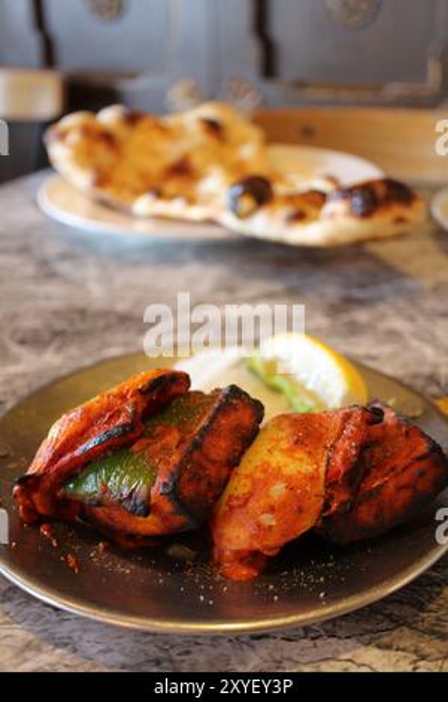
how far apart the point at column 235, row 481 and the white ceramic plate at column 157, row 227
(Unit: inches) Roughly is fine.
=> 14 inches
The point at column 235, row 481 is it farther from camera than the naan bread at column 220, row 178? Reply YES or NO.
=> NO
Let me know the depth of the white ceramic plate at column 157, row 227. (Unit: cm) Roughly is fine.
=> 87 centimetres
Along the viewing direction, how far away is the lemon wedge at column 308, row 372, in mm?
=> 633 millimetres
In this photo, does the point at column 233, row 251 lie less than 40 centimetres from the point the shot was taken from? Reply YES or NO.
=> NO
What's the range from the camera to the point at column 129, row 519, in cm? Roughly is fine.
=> 55 centimetres
